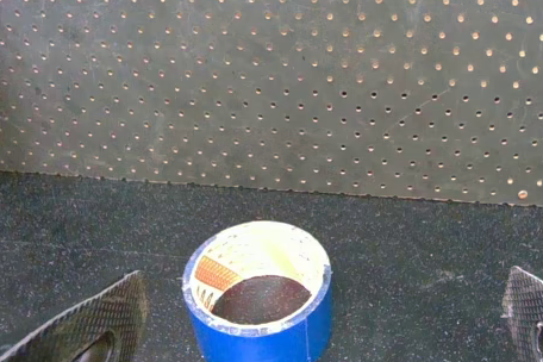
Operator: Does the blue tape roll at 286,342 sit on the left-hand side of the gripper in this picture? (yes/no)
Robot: Yes.
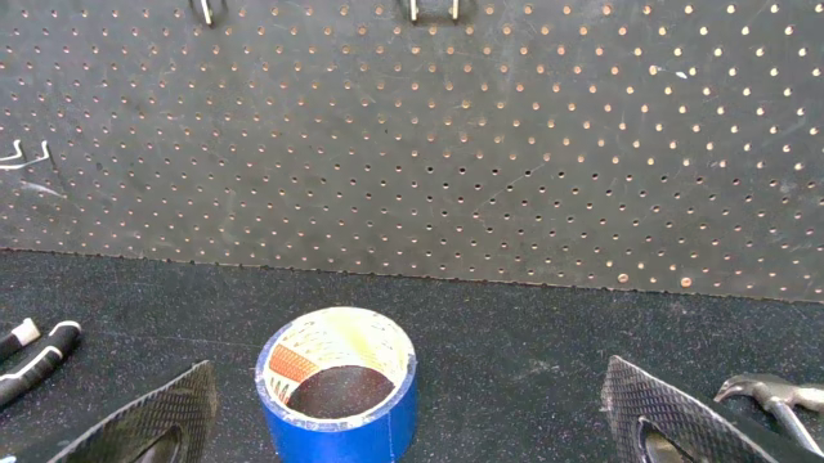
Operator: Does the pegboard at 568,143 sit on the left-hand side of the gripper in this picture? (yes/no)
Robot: No.
